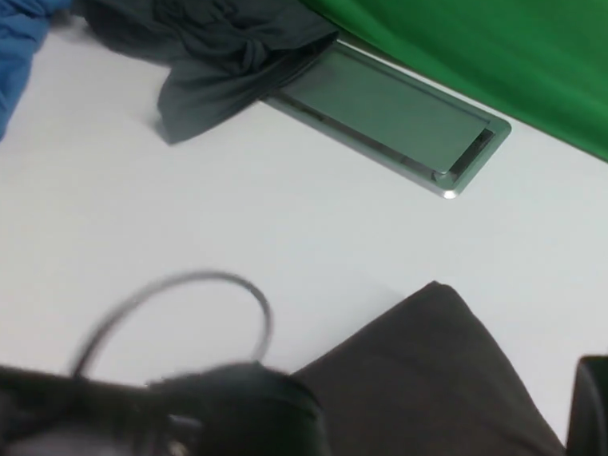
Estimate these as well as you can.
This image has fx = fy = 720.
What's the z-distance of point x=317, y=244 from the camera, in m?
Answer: Approximately 0.61 meters.
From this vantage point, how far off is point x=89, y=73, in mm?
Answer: The depth is 762 millimeters.
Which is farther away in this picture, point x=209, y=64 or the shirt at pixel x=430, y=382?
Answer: Point x=209, y=64, by depth.
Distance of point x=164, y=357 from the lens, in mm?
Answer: Close to 560 millimeters.
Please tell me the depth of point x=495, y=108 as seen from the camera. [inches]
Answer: 28 inches, roughly.
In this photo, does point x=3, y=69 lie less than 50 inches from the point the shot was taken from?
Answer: yes
